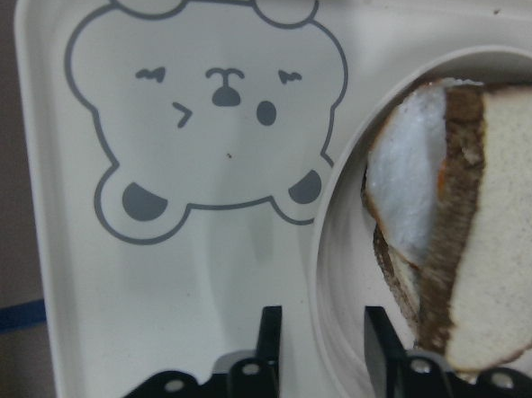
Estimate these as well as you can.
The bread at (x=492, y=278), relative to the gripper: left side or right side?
Right
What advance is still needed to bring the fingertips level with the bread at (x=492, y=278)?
25mm
